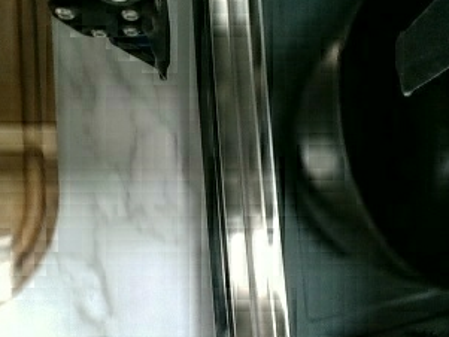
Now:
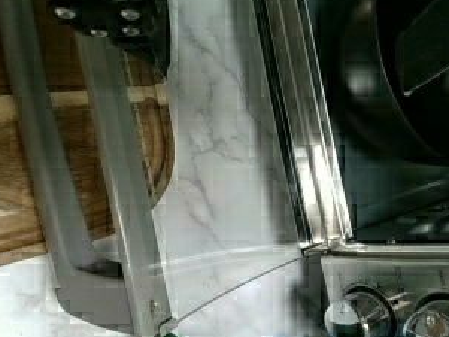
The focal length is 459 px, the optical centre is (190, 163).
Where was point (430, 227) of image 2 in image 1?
out of view
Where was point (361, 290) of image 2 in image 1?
out of view
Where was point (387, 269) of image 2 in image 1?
out of view
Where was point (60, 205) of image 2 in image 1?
out of view
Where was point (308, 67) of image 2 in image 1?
[256, 132]
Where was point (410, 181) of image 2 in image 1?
[387, 289]
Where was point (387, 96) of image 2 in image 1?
[348, 183]
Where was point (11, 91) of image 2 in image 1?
out of view
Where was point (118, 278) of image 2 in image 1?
out of view
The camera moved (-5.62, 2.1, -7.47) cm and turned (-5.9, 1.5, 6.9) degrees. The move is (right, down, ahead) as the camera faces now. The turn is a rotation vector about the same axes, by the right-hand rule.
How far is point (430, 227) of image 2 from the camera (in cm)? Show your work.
Match in image 1: out of view, so can't triangulate
Depth by eye ~ 30.5 cm
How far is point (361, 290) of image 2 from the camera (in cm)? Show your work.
Match in image 1: out of view, so can't triangulate
Depth by eye ~ 30.2 cm
